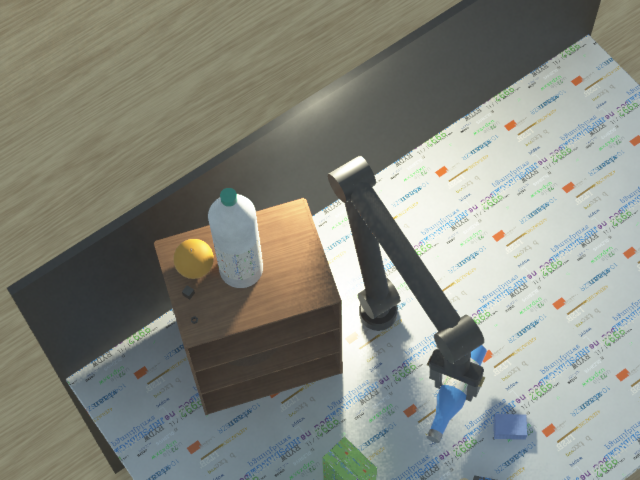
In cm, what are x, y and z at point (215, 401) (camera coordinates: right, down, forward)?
(-23.4, 36.1, 290.5)

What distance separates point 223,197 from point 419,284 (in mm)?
450

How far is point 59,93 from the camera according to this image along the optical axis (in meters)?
4.17

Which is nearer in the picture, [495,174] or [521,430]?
[521,430]

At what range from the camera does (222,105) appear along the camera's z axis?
4.14 meters

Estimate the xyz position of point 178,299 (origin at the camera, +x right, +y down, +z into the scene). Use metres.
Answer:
(-0.281, 0.118, 2.574)

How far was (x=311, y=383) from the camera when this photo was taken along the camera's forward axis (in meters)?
2.92

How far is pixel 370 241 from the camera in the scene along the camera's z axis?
107.35 inches

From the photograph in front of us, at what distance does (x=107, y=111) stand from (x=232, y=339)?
1660mm

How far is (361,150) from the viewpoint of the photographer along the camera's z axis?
3.00m

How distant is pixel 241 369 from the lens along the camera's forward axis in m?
2.79

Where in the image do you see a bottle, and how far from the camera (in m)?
(236, 239), 2.386 m

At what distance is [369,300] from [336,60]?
59.53 inches

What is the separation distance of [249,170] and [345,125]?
26.0 centimetres

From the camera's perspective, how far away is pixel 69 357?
9.409ft

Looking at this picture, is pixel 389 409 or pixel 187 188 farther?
pixel 389 409

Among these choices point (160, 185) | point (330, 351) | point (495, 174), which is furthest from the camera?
point (160, 185)

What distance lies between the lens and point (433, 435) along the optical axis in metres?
2.72
